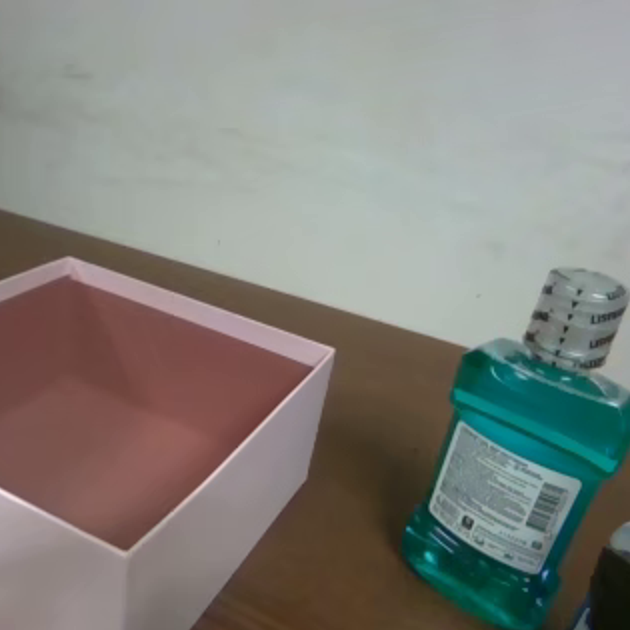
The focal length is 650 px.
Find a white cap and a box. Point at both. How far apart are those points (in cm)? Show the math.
White cap: pixel (583, 303), depth ≈ 24.7 cm
Box: pixel (59, 429), depth ≈ 41.9 cm
Gap across the image ≈ 25.5 cm
Depth gap = 41.9 - 24.7 = 17.2 cm
Distance = √(gap across the image² + depth gap²) = √(25.5² + 17.2²) = 30.8 cm
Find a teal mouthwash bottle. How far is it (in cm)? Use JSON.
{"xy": [547, 421], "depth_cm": 26.6}
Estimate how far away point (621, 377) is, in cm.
56.2
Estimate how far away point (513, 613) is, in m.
0.307
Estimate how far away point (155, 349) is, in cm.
41.9
